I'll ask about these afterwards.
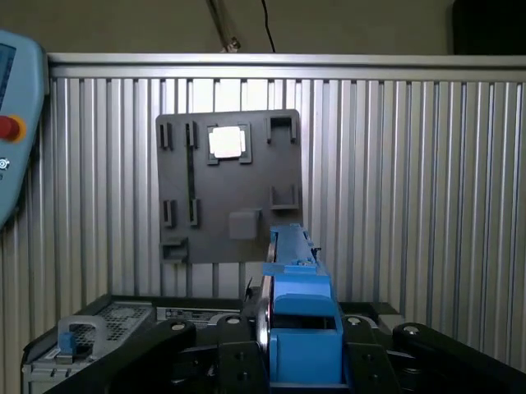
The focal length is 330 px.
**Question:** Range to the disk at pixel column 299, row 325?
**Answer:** 4.3 inches

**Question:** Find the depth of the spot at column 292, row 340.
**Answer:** 3.9 inches

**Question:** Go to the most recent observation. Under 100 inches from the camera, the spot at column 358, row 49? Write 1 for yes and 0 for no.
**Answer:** 1

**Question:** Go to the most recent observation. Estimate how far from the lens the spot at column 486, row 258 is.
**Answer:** 18.5 inches

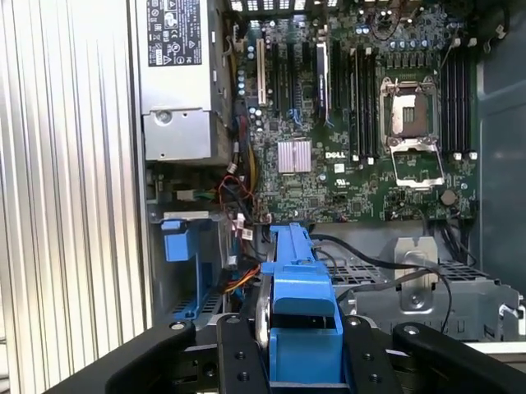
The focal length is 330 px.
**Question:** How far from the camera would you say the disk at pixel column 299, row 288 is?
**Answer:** 4.2 inches

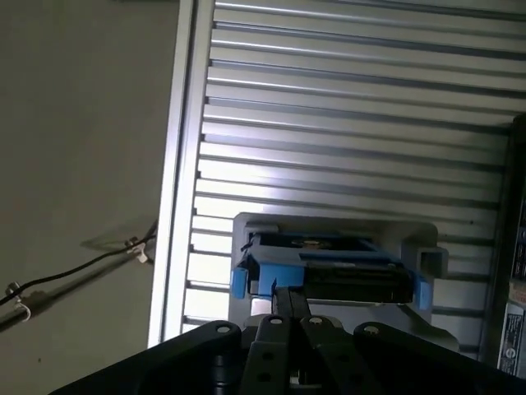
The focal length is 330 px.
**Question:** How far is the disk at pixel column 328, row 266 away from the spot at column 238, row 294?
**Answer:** 2.3 inches

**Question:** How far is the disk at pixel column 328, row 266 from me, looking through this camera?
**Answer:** 7.9 inches

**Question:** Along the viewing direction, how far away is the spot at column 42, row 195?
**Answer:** 45.1 inches

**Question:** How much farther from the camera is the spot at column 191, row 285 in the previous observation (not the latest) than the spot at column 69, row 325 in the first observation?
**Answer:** 4.1 inches

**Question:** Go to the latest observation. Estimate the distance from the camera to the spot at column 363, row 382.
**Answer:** 3.2 inches

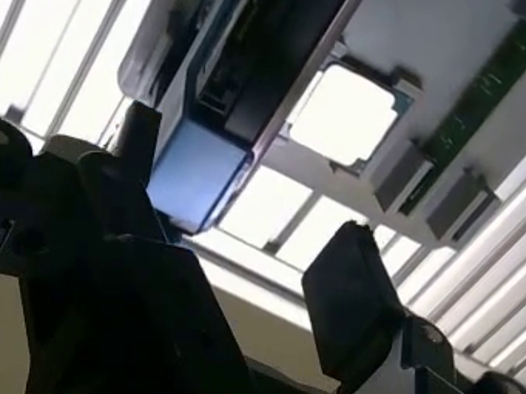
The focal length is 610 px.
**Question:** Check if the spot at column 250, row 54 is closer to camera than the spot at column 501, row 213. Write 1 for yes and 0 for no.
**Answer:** 1

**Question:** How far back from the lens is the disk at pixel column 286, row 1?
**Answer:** 5.4 inches

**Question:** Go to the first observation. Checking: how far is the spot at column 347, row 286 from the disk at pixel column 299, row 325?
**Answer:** 15.3 inches

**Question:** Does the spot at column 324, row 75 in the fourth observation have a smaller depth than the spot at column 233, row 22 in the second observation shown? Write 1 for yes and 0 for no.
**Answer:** 1

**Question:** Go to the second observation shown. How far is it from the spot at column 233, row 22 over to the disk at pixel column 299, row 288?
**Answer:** 15.3 inches

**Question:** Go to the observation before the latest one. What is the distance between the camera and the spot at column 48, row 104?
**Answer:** 45.0 inches

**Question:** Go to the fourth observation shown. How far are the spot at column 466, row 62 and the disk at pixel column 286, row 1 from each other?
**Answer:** 7.4 inches

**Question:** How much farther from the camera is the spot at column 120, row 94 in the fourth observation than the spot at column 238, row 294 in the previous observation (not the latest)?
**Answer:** 4.6 inches

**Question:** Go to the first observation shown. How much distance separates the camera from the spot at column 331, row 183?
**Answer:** 18.5 inches

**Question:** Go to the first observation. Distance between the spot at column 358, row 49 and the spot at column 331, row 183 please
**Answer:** 39.8 inches

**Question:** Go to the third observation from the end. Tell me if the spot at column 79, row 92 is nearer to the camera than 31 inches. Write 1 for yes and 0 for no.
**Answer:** 1

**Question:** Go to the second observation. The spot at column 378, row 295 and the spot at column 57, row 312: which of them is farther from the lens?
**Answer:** the spot at column 57, row 312

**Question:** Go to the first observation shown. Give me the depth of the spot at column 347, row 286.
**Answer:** 18.7 inches

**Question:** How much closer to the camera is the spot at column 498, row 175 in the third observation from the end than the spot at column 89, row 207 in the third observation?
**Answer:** 29.4 inches

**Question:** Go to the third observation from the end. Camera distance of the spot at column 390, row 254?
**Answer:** 14.8 inches

